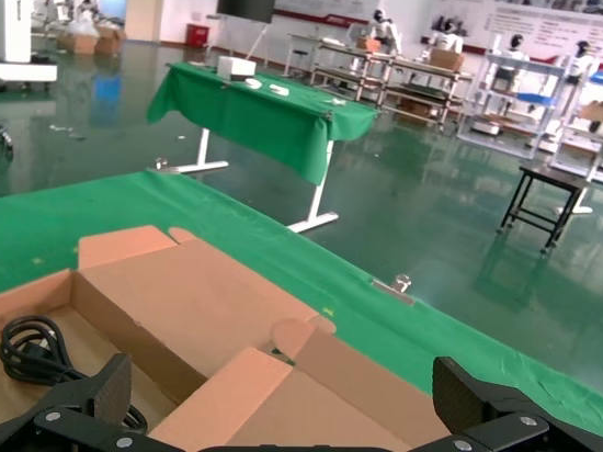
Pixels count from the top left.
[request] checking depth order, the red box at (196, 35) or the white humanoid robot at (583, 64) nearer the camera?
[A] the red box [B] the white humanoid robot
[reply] B
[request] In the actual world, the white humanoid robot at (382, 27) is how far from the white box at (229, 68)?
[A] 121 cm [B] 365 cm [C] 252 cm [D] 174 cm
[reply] B
